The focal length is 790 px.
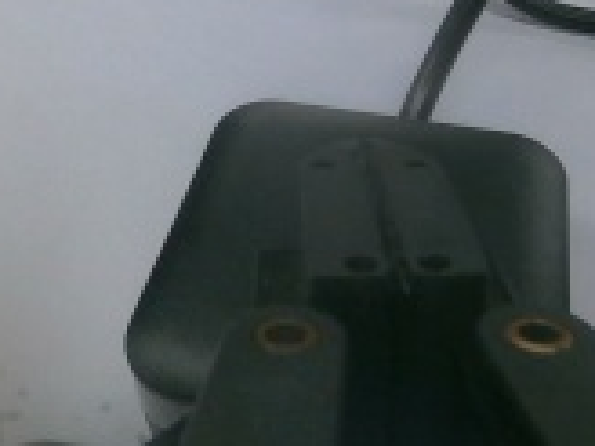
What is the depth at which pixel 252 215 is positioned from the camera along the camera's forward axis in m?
0.111

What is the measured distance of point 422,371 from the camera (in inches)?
3.16

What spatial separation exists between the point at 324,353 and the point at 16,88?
188mm

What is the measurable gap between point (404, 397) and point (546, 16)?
194 mm

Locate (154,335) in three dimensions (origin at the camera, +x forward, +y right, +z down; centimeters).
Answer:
(10.8, -1.9, 1.5)

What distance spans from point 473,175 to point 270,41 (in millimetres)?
131

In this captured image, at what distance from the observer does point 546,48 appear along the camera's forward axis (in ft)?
0.786

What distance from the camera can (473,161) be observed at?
12.7 cm

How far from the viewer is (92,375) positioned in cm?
16.9

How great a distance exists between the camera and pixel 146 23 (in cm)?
25.0

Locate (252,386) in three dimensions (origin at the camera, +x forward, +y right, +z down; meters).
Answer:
(0.066, -0.004, 0.013)

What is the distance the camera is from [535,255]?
0.357 ft

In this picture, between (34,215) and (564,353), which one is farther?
(34,215)

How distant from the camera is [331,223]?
8.9cm

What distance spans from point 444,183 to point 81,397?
102 millimetres

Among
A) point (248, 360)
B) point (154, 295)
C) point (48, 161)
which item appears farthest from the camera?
point (48, 161)

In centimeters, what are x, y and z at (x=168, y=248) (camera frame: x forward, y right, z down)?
(11.9, -1.9, 0.4)

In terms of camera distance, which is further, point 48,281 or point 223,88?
point 223,88

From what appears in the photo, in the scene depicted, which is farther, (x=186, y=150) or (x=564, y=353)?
(x=186, y=150)

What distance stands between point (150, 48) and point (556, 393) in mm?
199

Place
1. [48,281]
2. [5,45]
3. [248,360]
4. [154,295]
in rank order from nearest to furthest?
[248,360] → [154,295] → [48,281] → [5,45]

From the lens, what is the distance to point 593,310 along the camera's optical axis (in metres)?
0.179
